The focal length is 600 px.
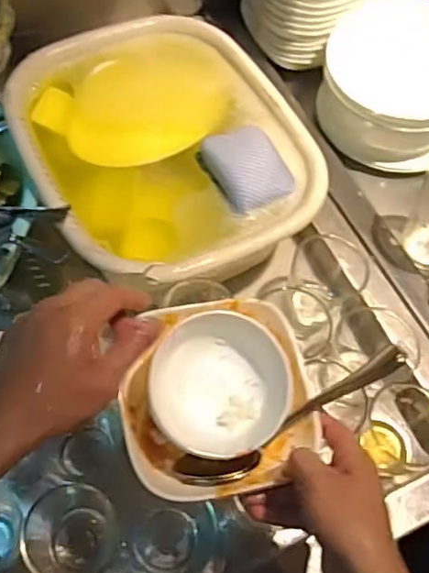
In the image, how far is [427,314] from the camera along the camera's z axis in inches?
25.67

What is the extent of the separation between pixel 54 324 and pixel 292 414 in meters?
0.20

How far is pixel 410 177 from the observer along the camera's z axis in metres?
0.76

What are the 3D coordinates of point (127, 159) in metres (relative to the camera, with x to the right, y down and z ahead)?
(-0.101, -0.147, 0.688)

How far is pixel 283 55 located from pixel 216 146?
237 millimetres

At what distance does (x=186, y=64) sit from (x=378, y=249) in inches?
12.26

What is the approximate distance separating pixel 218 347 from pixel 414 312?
26.7cm

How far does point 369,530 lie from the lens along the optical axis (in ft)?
1.28

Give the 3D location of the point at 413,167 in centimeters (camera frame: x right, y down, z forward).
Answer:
(24.6, -14.7, 75.6)

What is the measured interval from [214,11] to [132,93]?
241 millimetres

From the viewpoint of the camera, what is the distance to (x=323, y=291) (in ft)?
2.22

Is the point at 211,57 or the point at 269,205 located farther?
the point at 211,57

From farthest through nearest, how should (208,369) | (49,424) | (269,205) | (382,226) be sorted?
(382,226), (269,205), (208,369), (49,424)

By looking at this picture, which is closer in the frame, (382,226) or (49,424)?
(49,424)

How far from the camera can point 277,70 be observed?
822 mm

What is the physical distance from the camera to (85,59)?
27.53 inches

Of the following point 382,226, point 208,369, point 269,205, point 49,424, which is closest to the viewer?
point 49,424

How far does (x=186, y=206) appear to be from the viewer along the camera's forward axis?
0.63m

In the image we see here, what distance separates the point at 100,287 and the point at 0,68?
36.0 centimetres

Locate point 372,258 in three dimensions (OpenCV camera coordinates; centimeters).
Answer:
(17.8, -3.1, 68.5)

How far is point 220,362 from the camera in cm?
49.0

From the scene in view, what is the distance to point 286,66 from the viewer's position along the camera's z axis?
0.81 m
